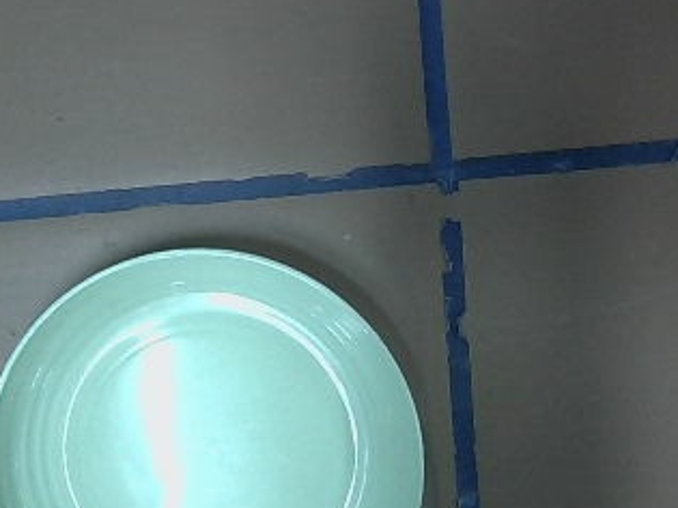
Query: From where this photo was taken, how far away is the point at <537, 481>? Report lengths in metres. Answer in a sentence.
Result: Looking through the camera, the point at <537, 481> is about 0.484 m away.
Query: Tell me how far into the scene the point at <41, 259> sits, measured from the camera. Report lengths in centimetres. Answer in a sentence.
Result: From where the picture was taken, the point at <41, 259> is about 46.8 cm away.
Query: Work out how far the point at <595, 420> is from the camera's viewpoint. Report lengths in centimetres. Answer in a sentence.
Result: In this image, the depth of the point at <595, 420> is roughly 48.2 cm.
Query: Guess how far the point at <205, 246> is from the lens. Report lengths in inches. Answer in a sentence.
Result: The distance from the camera to the point at <205, 246> is 18.5 in.
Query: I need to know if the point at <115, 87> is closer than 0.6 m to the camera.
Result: yes
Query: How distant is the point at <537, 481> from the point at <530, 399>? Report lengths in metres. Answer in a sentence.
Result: The real-world distance between the point at <530, 399> and the point at <537, 481> is approximately 0.040 m.
